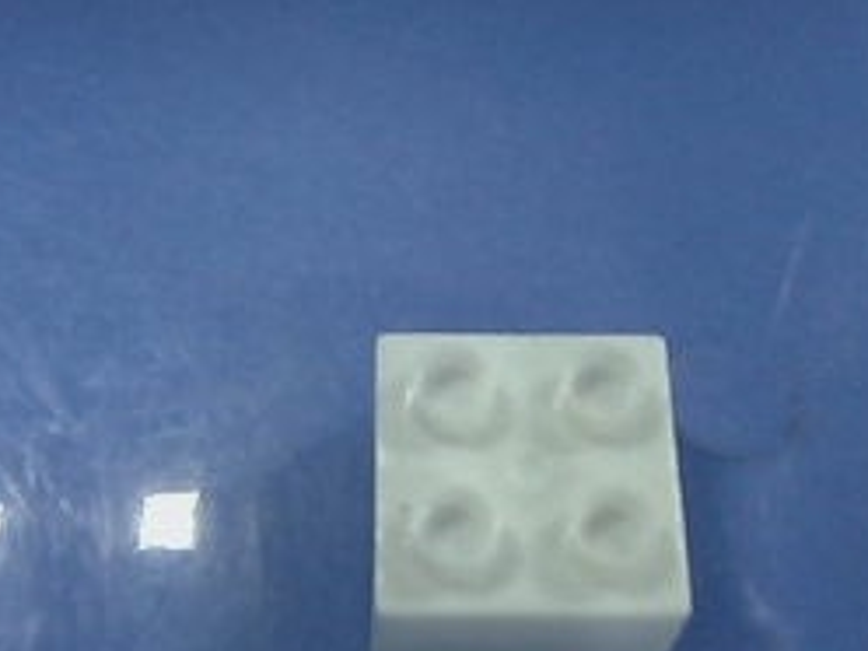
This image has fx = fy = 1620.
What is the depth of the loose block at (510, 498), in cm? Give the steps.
Real size ≈ 3.2 cm
Opposite edges: (376, 498), (680, 498)
Size in the image = 680 - 376 = 304 px
Depth = focal length · real size / size in the image = 1620 · 3.2 / 304 = 17.1 cm
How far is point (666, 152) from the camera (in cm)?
21.3
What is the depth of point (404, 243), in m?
0.206
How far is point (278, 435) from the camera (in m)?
0.192
